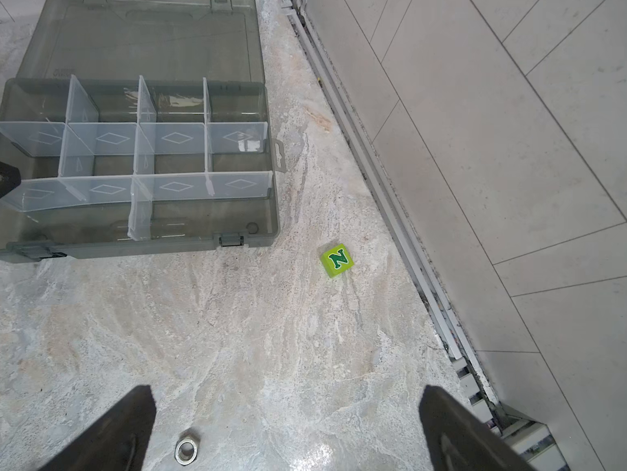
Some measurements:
> Picture the gripper moving 20 centimeters forward the way it points: would its fingertips end up short of the silver hex nut at pixel [188, 451]? Return a boolean.
false
> In this photo, which way must the smoky grey organizer box at pixel [119, 158] travel vertically to reach the silver hex nut at pixel [188, 451]: up or down?
down
> In the camera view, which horizontal direction from the gripper is the silver hex nut at pixel [188, 451] in?
left
> which way to slide the smoky grey organizer box at pixel [119, 158] so it lines up with the gripper, left or right in the photo?
right
